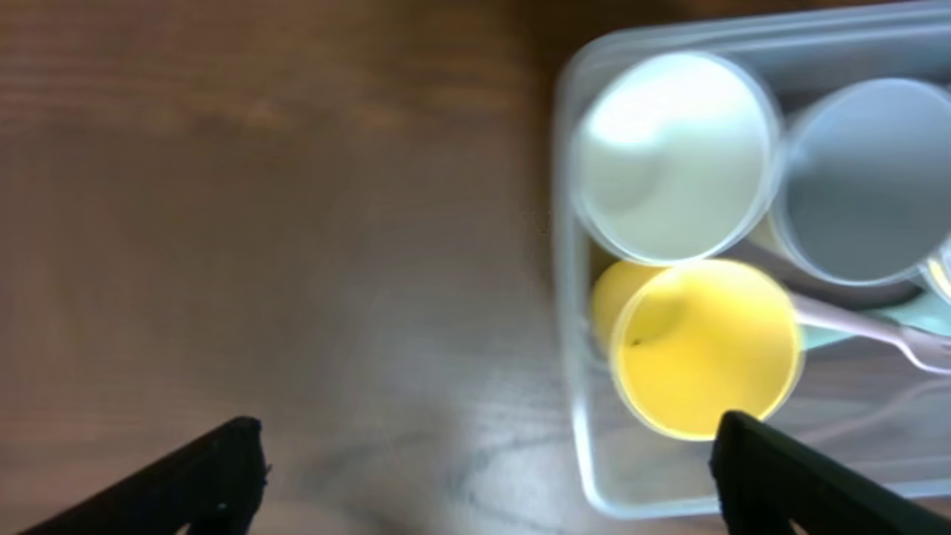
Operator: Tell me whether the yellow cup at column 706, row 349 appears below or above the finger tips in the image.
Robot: In the image, the yellow cup at column 706, row 349 is above the finger tips.
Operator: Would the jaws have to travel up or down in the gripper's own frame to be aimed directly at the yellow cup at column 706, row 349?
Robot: It's down.
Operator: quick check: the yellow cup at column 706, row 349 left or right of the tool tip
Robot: Pretty sure it's right.
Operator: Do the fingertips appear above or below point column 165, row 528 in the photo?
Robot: In the photo, the fingertips are above point column 165, row 528.
